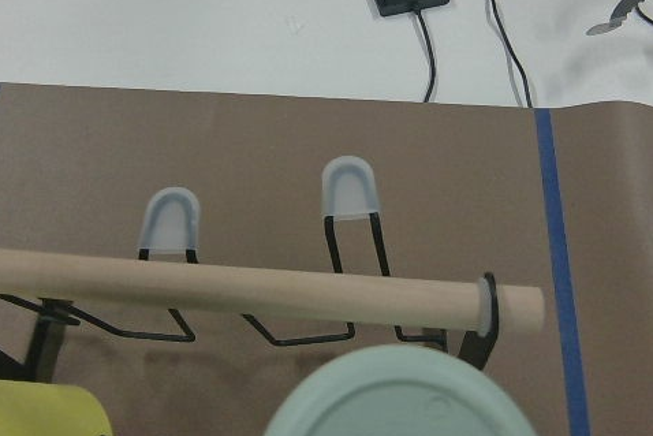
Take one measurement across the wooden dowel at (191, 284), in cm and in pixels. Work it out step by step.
Physical span ≈ 1.3 cm
Edge pixels: (190, 308), (193, 266)
Span in the image = sqrt((193 - 190)^2 + (308 - 266)^2) = 42 px
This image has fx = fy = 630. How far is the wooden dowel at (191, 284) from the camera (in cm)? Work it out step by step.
Depth = focal length * physical span / span in the image = 630 * 1.3 / 42 = 19.5 cm
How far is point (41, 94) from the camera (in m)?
0.47
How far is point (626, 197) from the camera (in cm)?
39.9
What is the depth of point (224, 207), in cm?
40.9
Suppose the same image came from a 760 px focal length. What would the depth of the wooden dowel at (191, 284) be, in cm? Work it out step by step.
Depth = focal length * physical span / span in the image = 760 * 1.3 / 42 = 23.5 cm
